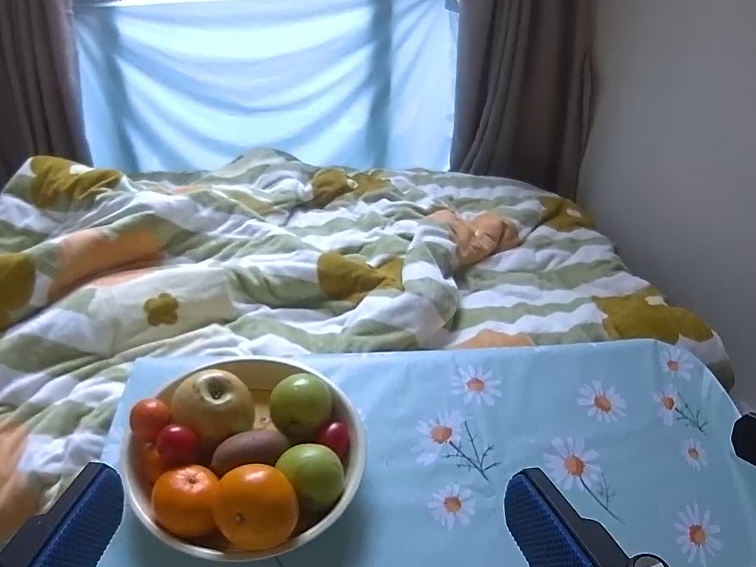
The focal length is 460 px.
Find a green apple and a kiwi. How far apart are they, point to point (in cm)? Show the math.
Green apple: pixel (300, 401), depth ≈ 36.8 cm
Kiwi: pixel (255, 445), depth ≈ 33.7 cm
Difference across the image ≈ 4.5 cm
Depth difference = 36.8 − 33.7 = 3.1 cm
Straight-line distance = √(difference across the image² + depth difference²) = √(4.5² + 3.1²) = 5.5 cm
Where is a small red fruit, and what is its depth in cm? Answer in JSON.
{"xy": [333, 434], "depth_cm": 36.1}
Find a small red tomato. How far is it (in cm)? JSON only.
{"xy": [148, 414], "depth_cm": 35.0}
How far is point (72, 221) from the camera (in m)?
0.934
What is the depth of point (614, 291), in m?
0.800
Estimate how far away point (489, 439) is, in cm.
39.4
